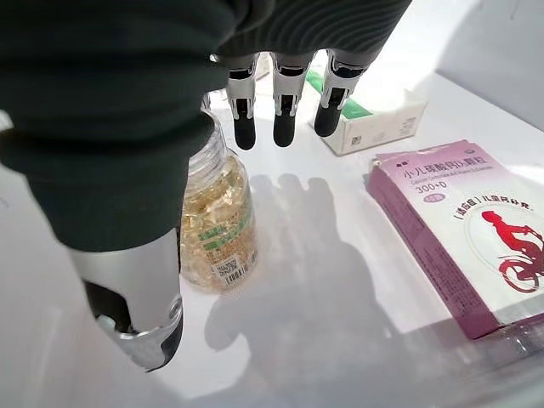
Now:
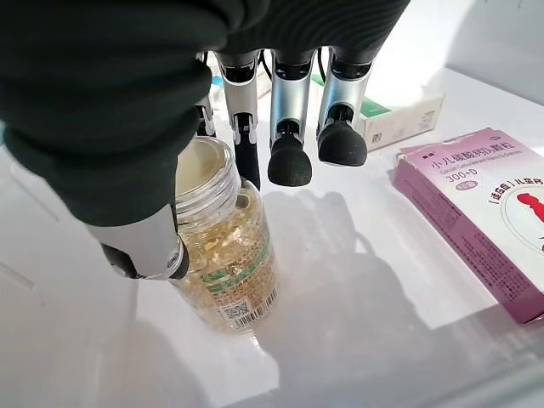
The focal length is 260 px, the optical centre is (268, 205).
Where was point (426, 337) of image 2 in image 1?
[377, 346]
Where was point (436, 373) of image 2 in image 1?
[382, 383]
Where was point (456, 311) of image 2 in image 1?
[409, 322]
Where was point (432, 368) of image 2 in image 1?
[379, 378]
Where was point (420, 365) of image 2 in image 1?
[368, 374]
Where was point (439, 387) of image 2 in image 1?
[384, 397]
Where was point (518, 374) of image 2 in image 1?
[462, 390]
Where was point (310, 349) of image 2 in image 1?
[263, 352]
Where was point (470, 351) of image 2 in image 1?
[418, 363]
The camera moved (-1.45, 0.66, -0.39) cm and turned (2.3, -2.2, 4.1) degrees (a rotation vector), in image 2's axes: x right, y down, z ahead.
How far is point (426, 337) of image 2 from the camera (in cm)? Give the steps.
Same point in image 1: (377, 346)
Lens distortion: small
With the camera's turn undone = (377, 346) rotated by (-2.3, 2.2, -4.1) degrees = (402, 354)
Shift in x = 402 − 426 = -24 px
Pixels from centre = 402 − 268 = 134 px
Depth = (focal length × move right − pixels from centre × move ahead) / shift = (260 × (-1.45) − 134 × (-0.39)) / (-24) = (-377 − (-52.26)) / (-24) = -324.74 / (-24) = 13.5 cm
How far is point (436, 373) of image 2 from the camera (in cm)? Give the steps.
Same point in image 1: (382, 383)
Lens distortion: small
With the camera's turn undone = (382, 383) rotated by (-2.3, 2.2, -4.1) degrees = (411, 393)
Shift in x = 411 − 436 = -25 px
Pixels from centre = 411 − 268 = 143 px
Depth = (focal length × move right − pixels from centre × move ahead) / shift = (260 × (-1.45) − 143 × (-0.39)) / (-25) = (-377 − (-55.77)) / (-25) = -321.23 / (-25) = 12.8 cm
